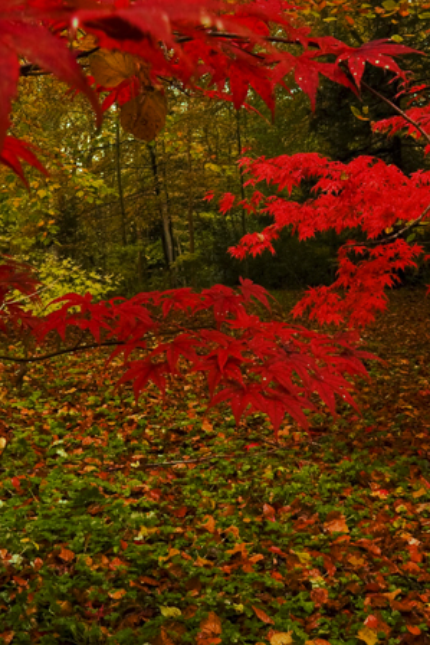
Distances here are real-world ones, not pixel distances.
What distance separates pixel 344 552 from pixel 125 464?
1723 mm

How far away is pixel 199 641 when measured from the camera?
3244 millimetres

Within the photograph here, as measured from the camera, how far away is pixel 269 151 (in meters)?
13.2

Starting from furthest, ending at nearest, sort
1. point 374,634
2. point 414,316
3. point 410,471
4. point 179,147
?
point 179,147 → point 414,316 → point 410,471 → point 374,634

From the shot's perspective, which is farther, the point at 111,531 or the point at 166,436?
the point at 166,436

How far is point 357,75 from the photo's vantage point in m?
1.63

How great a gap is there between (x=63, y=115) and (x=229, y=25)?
11874 millimetres

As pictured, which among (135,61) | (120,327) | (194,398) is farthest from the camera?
(194,398)

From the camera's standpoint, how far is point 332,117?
12.0 meters

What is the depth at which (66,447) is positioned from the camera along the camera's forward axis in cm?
547

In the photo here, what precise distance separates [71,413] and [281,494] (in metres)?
2.19

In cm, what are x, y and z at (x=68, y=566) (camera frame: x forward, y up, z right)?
(378, -111, -68)

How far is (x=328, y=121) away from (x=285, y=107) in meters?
1.17

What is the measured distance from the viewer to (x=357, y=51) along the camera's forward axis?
1.58 m

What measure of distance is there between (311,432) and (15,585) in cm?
279

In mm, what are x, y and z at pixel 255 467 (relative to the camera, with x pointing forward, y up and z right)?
(5183, -921, 273)

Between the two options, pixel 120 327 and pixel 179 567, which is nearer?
pixel 120 327

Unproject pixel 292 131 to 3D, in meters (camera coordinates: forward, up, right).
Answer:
(12.90, 3.38, 1.38)

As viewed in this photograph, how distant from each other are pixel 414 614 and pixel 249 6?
2.99 meters

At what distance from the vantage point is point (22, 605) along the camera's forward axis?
3.34 m

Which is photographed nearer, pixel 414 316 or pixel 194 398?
pixel 194 398

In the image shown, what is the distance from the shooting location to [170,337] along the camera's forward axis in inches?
96.5

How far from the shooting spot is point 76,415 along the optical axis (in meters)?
6.22
